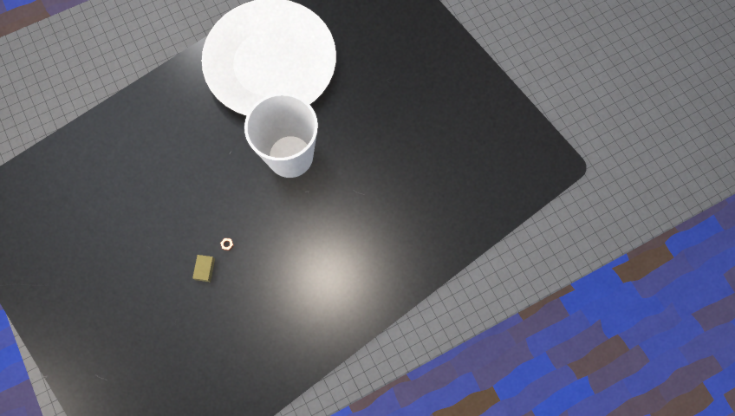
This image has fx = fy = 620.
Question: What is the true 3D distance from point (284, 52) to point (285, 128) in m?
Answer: 0.12 m

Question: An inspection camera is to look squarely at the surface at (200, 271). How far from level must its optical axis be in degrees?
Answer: 90°

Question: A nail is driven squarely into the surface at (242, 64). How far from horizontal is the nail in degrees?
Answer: 90°

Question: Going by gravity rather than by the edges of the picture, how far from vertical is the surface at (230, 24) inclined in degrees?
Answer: 68°

